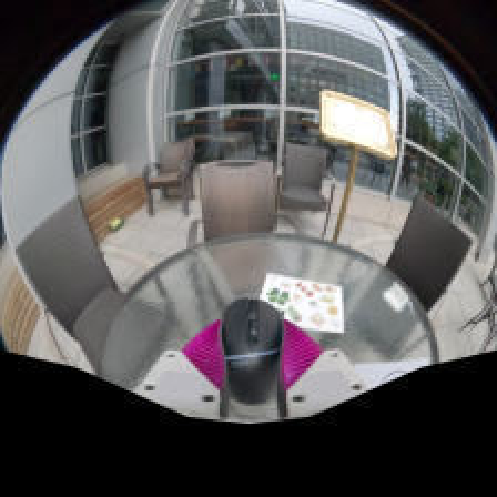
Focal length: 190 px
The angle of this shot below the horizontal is 37°.
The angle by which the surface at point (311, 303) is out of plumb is 90°.
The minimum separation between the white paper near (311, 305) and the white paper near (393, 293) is 5.9 in.
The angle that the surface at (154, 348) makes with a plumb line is 90°.
